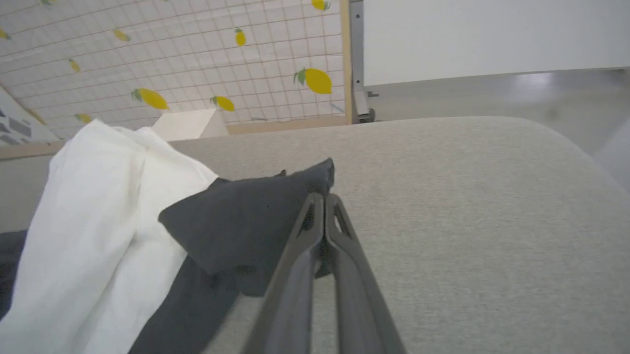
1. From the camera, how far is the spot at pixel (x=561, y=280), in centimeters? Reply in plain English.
The camera is 18.4 cm from the spot at pixel (x=561, y=280).
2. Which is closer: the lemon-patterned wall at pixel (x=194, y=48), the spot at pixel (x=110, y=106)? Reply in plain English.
The lemon-patterned wall at pixel (x=194, y=48) is in front.
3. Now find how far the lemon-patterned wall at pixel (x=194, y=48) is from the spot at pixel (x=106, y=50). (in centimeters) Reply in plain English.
Roughly 29.3 cm in a straight line.
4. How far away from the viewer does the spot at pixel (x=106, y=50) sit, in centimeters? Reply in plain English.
Maybe 72.6 cm.
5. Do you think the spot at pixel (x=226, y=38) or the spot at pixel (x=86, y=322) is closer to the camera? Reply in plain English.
It looks like the spot at pixel (x=86, y=322) is nearer.
